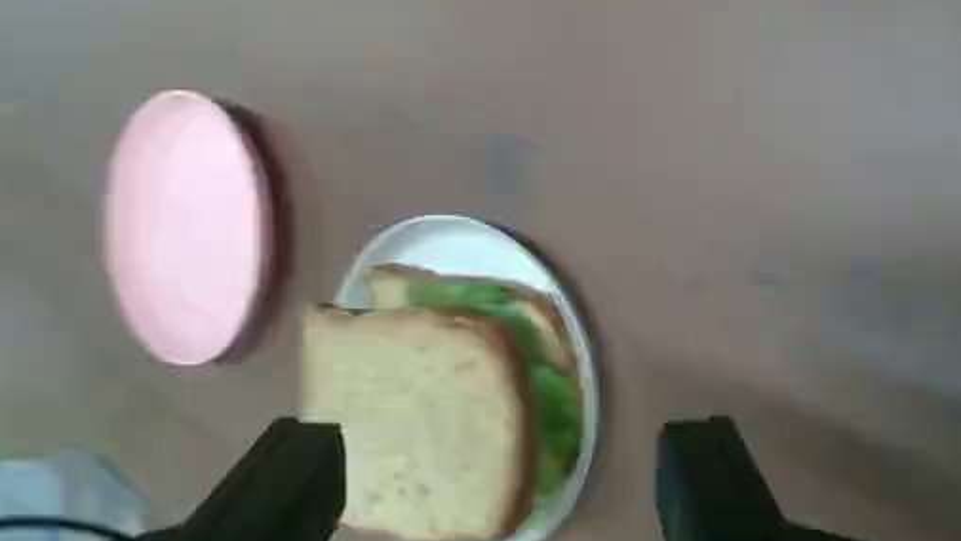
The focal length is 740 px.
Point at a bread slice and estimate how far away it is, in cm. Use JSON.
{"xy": [425, 389], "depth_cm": 34.3}
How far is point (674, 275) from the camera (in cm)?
34.3
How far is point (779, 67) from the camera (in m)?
0.315
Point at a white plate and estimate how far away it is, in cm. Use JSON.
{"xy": [467, 246], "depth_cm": 40.4}
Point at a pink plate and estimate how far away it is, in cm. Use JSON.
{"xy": [189, 212], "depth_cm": 56.1}
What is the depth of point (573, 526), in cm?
37.6
